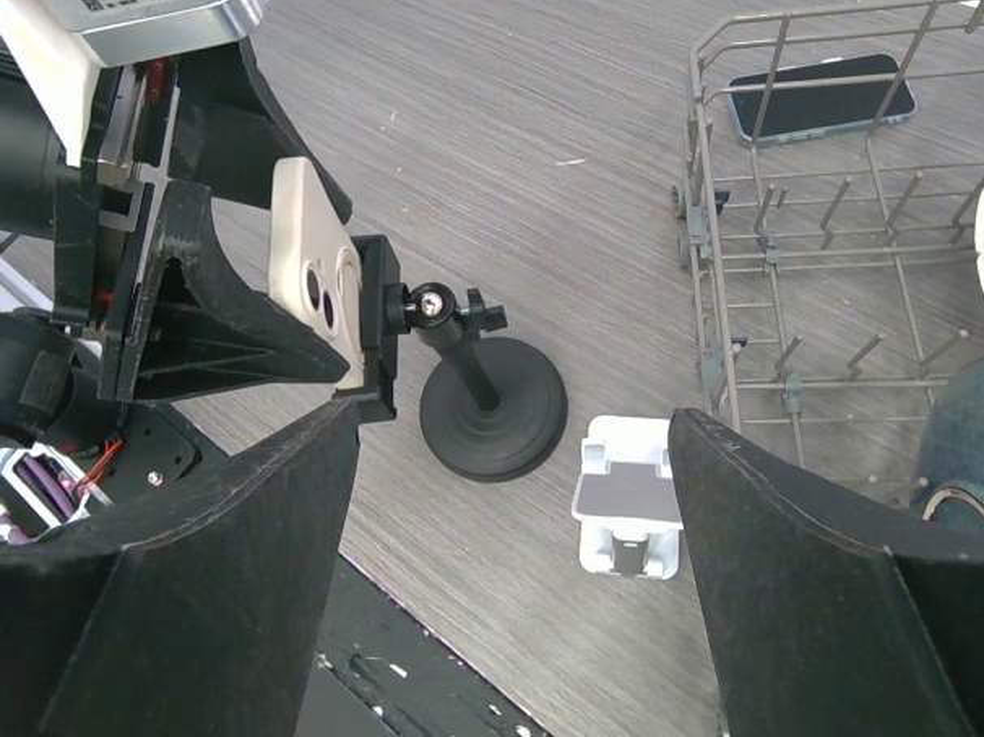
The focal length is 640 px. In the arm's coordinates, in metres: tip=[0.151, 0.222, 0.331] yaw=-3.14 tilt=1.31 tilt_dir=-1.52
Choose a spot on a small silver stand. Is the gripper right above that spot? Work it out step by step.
Small silver stand: pixel (627, 517)
Spot straight below the gripper: (590, 563)
Offset right in the picture: about 0.026 m
Offset up in the picture: about 0.011 m
Picture right, in the arm's axes = (cos(yaw), sin(yaw)) = (cos(-3.14), sin(-3.14)) = (-1.000, -0.002)
Picture up, in the arm's axes = (-sin(yaw), cos(yaw)) = (0.002, -1.000)
Move = offset right * picture right + offset up * picture up = 0.026 * (-1.000, -0.002) + 0.011 * (0.002, -1.000) = (-0.026, -0.011) m
Goal = tip + move = (0.151, 0.222) + (-0.026, -0.011) = (0.125, 0.211) m
Length of the move = sqrt((-0.026)^2 + (-0.011)^2) = 0.028 m
Lined up (within 0.02 m)? 0.028 >= 0.02, so no
